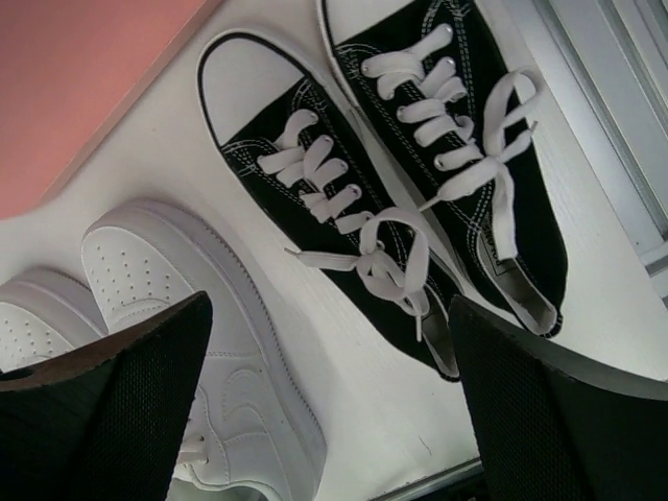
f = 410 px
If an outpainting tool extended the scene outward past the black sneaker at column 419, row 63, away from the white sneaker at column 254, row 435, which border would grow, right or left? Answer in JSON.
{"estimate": "right"}
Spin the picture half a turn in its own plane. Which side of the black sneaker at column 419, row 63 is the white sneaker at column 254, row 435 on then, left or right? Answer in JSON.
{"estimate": "right"}
